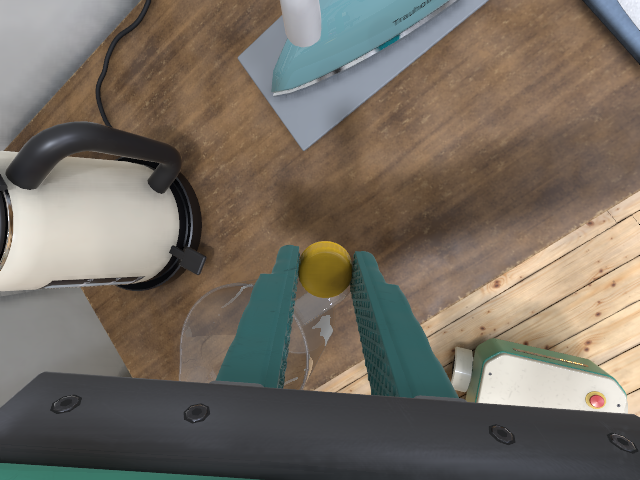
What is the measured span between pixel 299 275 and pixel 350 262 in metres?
0.030

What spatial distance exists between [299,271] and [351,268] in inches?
1.14

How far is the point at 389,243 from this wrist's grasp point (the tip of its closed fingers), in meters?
0.214

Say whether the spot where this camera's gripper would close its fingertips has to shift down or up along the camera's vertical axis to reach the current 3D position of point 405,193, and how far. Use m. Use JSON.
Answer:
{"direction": "up", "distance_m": 0.069}

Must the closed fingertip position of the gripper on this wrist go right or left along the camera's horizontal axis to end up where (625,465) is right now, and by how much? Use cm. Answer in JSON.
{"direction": "right", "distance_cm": 5.2}

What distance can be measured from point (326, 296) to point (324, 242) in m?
0.031

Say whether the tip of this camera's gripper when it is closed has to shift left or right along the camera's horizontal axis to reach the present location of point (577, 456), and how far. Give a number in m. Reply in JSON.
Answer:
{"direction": "right", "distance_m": 0.044}

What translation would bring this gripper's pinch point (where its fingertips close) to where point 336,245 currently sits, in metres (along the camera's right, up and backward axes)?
(0.006, 0.013, 0.005)

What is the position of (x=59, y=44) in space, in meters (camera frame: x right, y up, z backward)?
(-0.359, 0.270, -0.489)

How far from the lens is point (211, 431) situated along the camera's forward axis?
0.063m

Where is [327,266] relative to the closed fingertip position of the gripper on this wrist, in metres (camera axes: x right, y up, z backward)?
(0.001, 0.001, 0.012)

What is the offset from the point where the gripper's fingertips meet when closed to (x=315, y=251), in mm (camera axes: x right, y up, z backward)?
(-5, 10, 14)

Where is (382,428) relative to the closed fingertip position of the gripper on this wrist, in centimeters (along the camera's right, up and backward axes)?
(0.9, -2.0, 14.0)

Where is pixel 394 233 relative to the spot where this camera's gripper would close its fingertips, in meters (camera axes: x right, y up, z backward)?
(0.082, 0.024, -0.198)

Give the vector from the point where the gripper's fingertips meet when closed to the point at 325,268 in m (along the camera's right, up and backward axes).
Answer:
(0.000, 0.000, 0.011)

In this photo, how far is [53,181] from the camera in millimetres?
313

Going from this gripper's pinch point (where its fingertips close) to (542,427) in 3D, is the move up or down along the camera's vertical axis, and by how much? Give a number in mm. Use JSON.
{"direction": "down", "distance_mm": 22}

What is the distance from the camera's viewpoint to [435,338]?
4.142ft

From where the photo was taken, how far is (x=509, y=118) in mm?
371

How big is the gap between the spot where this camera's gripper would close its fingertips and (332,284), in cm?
1.3
